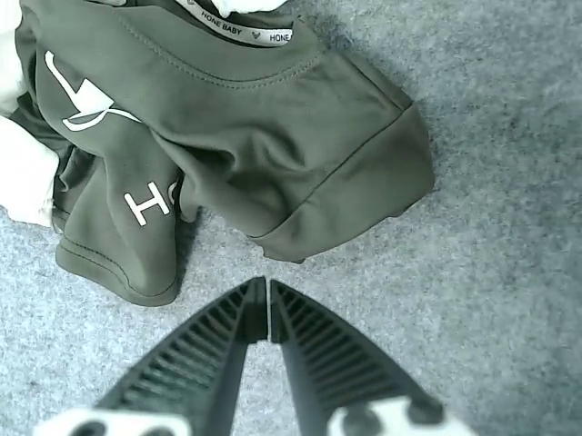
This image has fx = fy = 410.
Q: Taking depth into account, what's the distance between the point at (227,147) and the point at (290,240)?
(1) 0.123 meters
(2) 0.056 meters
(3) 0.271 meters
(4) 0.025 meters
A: (2) 0.056 meters
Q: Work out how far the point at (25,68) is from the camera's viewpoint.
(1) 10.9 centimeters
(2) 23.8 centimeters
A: (2) 23.8 centimeters
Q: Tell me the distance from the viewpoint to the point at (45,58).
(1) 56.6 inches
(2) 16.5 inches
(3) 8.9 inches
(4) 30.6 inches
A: (3) 8.9 inches
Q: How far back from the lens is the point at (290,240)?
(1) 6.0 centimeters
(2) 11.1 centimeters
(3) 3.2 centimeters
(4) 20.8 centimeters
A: (4) 20.8 centimeters
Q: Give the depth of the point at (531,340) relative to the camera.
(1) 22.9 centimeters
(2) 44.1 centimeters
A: (1) 22.9 centimeters
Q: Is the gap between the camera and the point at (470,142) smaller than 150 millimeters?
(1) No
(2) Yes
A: (1) No
